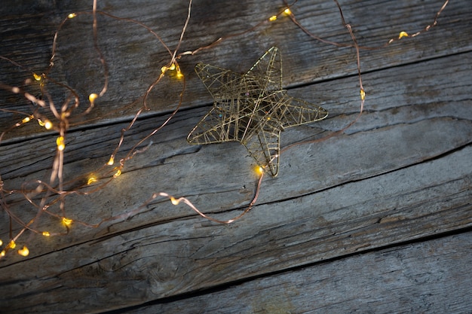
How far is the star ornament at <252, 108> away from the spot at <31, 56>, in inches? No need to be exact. 7
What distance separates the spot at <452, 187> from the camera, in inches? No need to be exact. 22
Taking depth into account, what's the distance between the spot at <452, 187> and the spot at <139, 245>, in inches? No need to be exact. 9
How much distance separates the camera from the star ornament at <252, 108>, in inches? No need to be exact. 22
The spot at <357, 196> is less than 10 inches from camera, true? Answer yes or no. No
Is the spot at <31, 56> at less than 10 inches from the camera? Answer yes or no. No
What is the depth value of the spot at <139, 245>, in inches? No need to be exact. 21
